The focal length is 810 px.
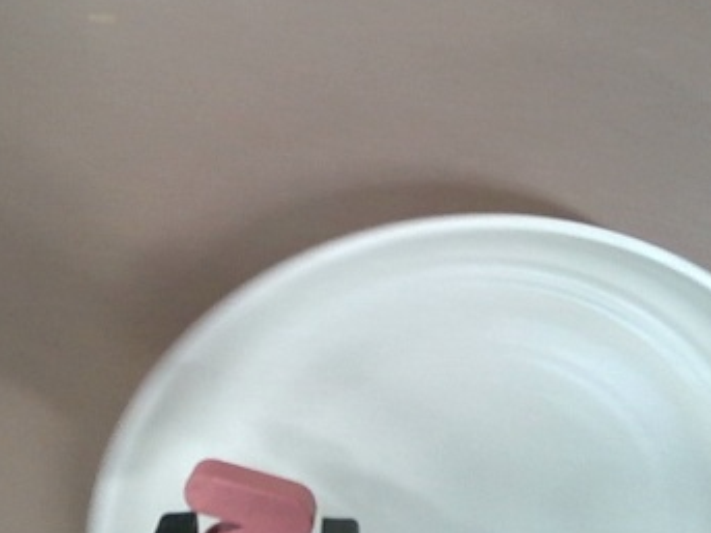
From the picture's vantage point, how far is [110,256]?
0.689 ft

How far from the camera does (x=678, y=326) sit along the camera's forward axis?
0.20 m

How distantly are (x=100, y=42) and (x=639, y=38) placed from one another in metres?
0.13

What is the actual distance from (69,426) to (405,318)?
0.324 feet

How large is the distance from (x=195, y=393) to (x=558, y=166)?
0.11m

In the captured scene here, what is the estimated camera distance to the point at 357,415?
0.706ft

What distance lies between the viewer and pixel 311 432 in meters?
0.21

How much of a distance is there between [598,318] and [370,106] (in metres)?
0.08

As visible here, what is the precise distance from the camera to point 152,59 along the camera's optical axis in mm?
199

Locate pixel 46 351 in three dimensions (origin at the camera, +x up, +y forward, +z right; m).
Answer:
(-0.023, 0.215, -0.085)

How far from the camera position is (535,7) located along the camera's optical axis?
198 millimetres

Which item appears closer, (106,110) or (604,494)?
(106,110)

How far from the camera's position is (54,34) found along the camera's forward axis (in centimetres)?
19.7

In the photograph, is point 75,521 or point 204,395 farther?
point 75,521

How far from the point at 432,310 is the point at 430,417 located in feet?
0.10

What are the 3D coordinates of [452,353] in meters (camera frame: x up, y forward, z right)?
(-0.023, 0.212, 0.025)

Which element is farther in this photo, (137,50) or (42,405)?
(42,405)

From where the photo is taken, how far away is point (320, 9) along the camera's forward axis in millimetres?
197

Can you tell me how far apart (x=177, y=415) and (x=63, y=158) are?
0.238ft

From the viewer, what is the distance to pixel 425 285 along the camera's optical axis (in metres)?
0.20

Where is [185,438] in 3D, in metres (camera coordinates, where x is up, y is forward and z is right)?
(-0.045, 0.207, -0.044)
